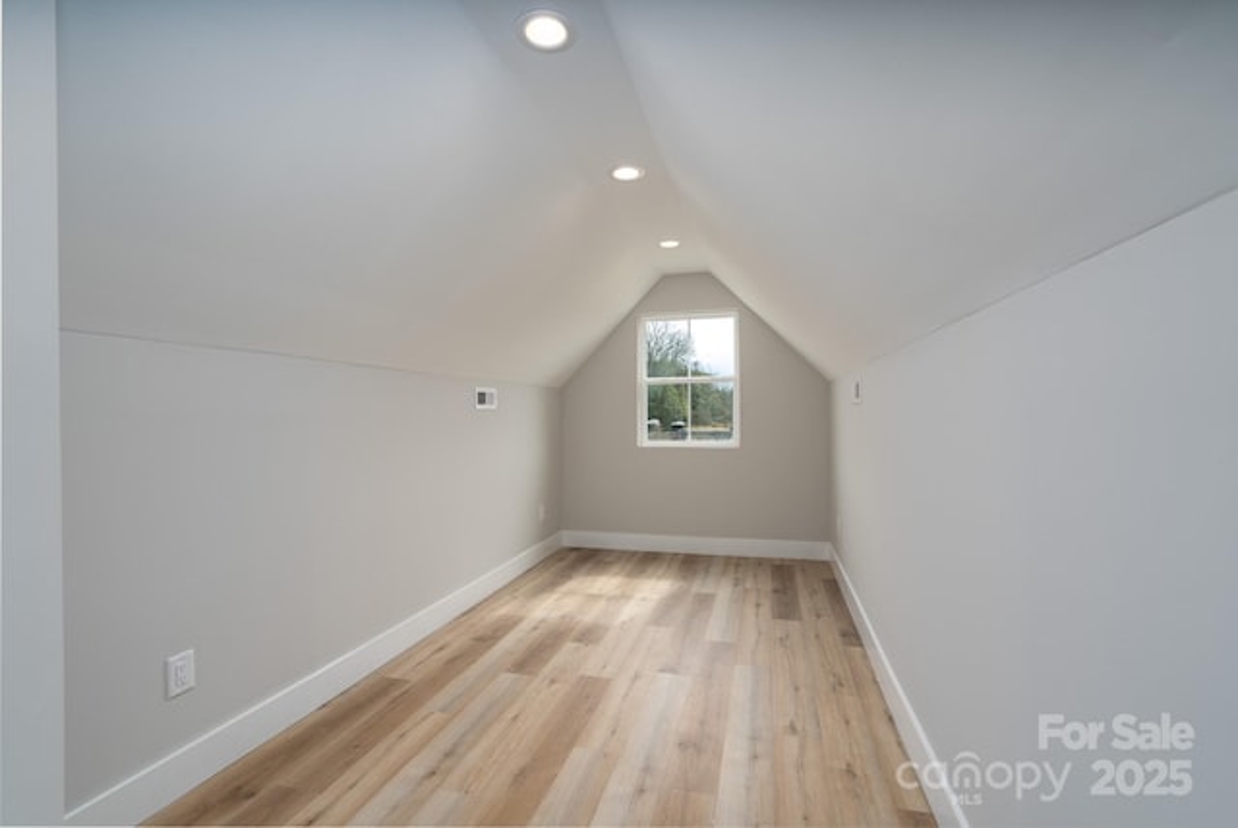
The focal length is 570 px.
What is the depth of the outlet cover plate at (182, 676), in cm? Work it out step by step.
Edge pixels: (180, 652), (181, 695)
Real size: about 13.4 cm
Size in the image = sqrt((181 - 180)^2 + (695 - 652)^2) = 43 px
Distance from the camera = focal length * real size / size in the image = 570 * 13.4 / 43 = 177.6 cm
